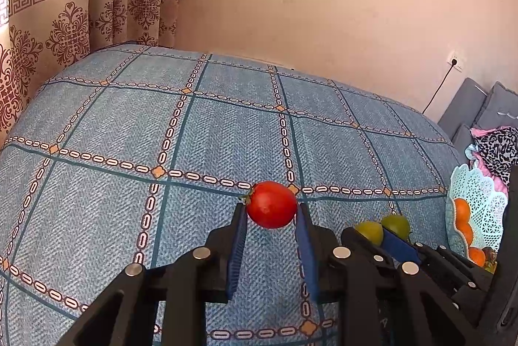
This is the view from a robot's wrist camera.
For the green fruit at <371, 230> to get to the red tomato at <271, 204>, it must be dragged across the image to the left.
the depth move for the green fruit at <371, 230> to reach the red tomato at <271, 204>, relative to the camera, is closer
